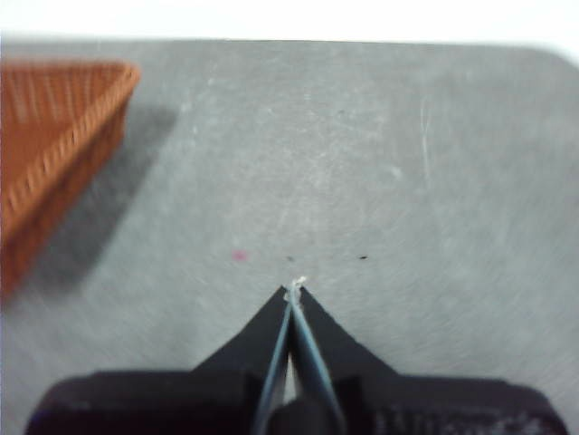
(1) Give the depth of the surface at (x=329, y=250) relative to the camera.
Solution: ~30.0 cm.
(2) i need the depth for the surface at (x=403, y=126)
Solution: ~44.6 cm.
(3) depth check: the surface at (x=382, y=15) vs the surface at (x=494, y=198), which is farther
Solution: The surface at (x=382, y=15).
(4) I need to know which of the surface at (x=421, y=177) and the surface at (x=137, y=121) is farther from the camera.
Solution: The surface at (x=137, y=121).
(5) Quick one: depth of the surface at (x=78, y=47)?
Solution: ~62.7 cm.
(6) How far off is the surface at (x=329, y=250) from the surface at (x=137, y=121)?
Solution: ~27.8 cm.
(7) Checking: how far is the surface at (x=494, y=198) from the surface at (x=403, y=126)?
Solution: ~13.9 cm.
